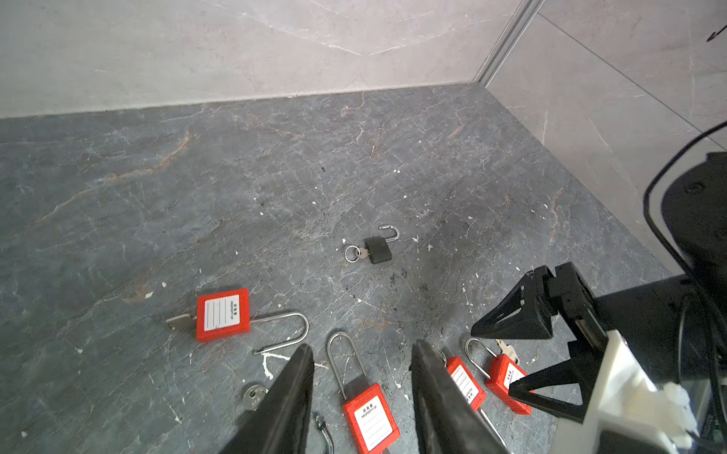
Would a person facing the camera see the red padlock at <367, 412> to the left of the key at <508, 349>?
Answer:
no
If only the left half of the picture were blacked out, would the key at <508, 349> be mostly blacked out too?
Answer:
no
